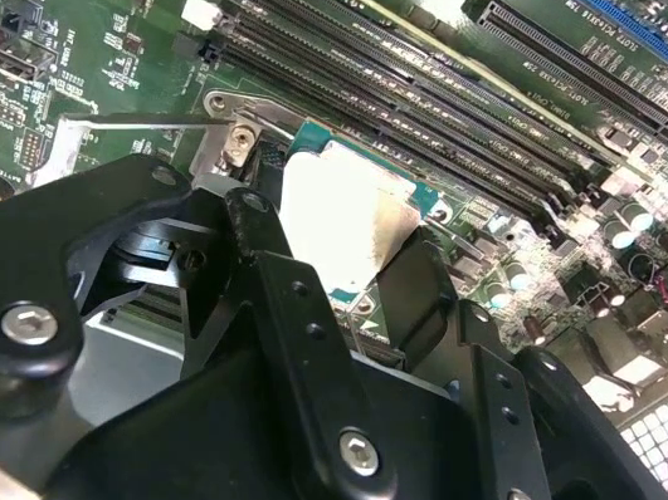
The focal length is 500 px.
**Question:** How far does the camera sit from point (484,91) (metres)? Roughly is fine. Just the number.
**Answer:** 0.17

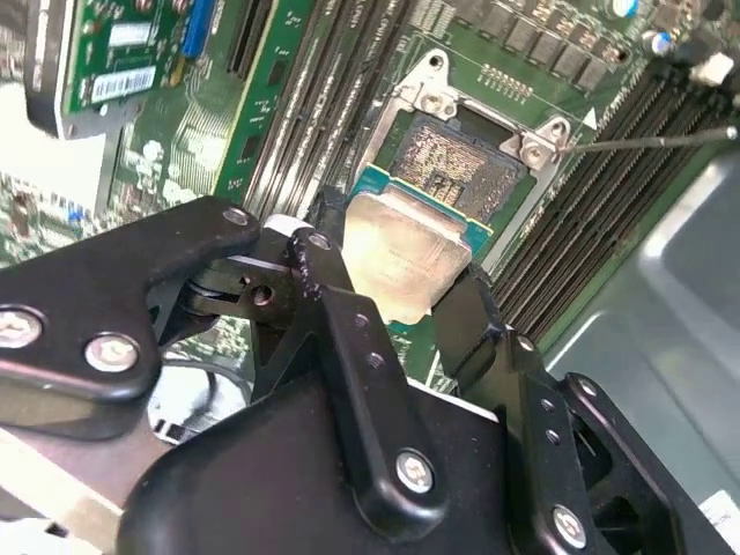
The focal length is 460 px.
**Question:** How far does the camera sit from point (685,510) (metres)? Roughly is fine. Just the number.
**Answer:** 0.09

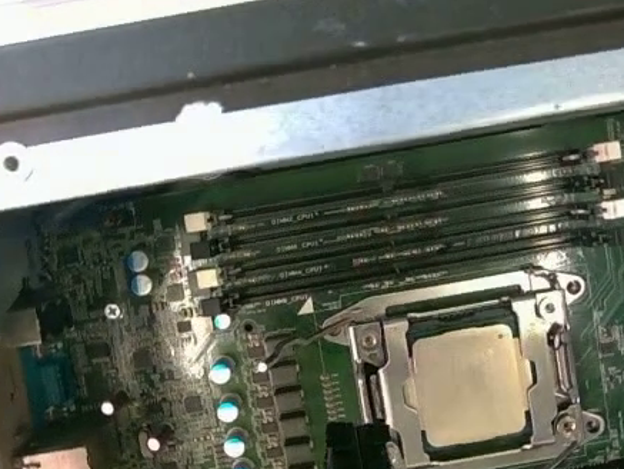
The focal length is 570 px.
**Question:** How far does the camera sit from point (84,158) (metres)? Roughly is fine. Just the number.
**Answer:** 0.07

